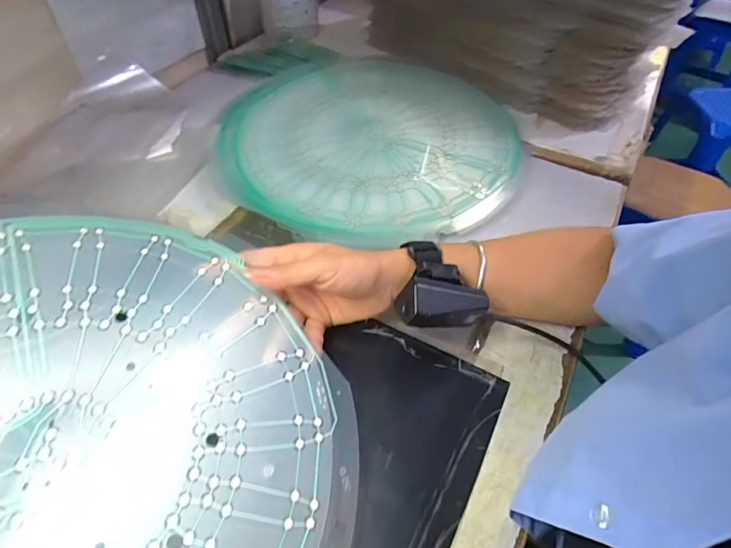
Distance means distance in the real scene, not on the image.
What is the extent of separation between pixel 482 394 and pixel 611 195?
309 millimetres

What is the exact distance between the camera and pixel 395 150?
1.819 ft

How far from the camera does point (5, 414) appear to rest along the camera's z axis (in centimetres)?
27.3

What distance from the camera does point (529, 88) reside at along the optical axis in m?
0.616

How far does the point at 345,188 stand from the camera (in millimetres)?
505

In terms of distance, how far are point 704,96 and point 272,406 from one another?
180.8cm

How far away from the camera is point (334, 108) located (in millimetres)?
596

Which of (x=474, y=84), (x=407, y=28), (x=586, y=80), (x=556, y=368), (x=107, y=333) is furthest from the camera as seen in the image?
(x=407, y=28)

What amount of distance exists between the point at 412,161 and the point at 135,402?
385 millimetres

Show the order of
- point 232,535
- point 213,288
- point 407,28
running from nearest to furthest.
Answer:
1. point 232,535
2. point 213,288
3. point 407,28

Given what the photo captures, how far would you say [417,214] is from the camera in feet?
1.552

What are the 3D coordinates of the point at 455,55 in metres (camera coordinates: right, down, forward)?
(0.128, -0.312, 0.639)

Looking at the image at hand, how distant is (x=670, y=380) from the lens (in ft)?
0.824

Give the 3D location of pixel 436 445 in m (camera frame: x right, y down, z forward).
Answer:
(0.053, 0.129, 0.335)

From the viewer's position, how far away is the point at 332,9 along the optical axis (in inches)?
36.50

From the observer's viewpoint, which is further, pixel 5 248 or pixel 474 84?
pixel 474 84

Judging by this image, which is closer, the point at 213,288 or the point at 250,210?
the point at 213,288

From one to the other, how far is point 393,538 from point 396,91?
0.538m

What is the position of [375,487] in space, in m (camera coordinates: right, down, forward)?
(0.007, 0.147, 0.307)

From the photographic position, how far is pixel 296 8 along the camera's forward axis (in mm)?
755

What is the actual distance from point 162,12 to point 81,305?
0.500 meters

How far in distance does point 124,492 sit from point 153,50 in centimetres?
59.4

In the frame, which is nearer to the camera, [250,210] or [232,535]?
[232,535]
